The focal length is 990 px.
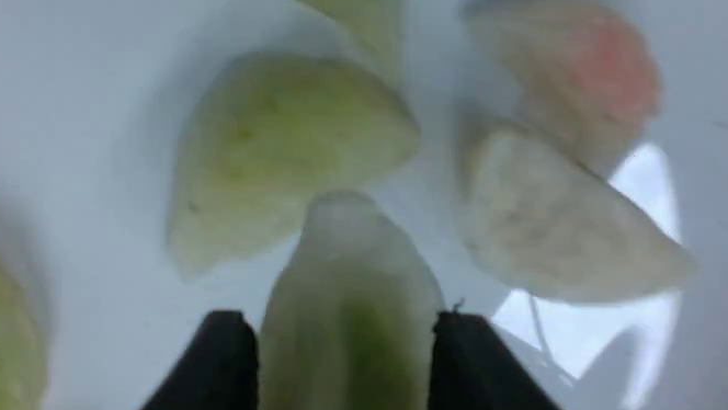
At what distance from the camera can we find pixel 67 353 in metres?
0.200

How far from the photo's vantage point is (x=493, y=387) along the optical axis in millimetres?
96

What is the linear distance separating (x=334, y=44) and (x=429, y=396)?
4.24 inches

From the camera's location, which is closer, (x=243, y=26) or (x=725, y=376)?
(x=243, y=26)

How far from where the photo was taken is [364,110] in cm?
20.4

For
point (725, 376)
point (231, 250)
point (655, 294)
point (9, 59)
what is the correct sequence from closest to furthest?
point (9, 59), point (231, 250), point (655, 294), point (725, 376)

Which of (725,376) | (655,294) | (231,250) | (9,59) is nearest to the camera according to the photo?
(9,59)

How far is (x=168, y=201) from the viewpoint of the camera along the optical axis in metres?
0.202

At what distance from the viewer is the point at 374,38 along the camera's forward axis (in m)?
0.208

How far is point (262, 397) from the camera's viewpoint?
0.372 ft

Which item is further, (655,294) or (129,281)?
(655,294)

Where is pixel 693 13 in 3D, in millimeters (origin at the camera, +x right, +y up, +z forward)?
(78, 45, 236)

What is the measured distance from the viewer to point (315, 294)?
114 millimetres

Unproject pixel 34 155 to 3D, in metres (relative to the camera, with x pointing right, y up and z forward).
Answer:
(-0.064, 0.010, 0.191)

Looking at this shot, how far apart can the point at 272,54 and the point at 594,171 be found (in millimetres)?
76

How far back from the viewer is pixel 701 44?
0.784ft

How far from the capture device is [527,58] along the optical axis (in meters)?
0.219

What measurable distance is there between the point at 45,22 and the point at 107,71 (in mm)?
15

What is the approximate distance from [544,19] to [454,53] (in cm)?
2.1

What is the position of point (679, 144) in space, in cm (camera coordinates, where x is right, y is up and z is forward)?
(7.6, 1.5, 24.3)

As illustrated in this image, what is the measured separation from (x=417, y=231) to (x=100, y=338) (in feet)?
0.237

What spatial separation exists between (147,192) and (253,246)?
0.99 inches

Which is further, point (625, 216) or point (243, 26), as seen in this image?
point (625, 216)
